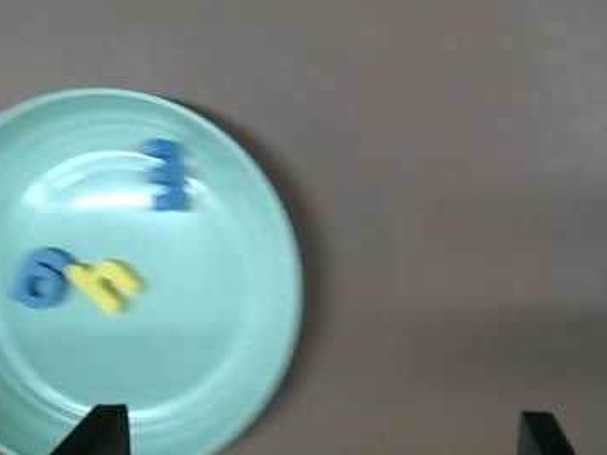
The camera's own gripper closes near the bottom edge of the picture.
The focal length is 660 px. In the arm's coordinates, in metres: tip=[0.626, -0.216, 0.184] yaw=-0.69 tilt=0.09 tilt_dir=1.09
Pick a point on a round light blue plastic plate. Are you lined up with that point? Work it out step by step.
Round light blue plastic plate: pixel (196, 351)
Spot straight below the gripper: (355, 310)
Gap right in the image ~ -0.085 m
Gap up in the image ~ -0.020 m
Image right, in the arm's axes = (cos(yaw), sin(yaw)) = (cos(-0.69), sin(-0.69)) = (0.771, -0.637)
Image up, in the arm's axes = (-sin(yaw), cos(yaw)) = (0.637, 0.771)
Move = gap right * image right + gap up * image up = -0.085 * (0.771, -0.637) + (-0.020) * (0.637, 0.771) = (-0.078, 0.039) m
New position = tip + move = (0.626, -0.216) + (-0.078, 0.039) = (0.548, -0.177) m
Length of the move = sqrt((-0.078)**2 + 0.039**2) = 0.087 m
Lined up (within 0.02 m)? 0.087 >= 0.02, so no
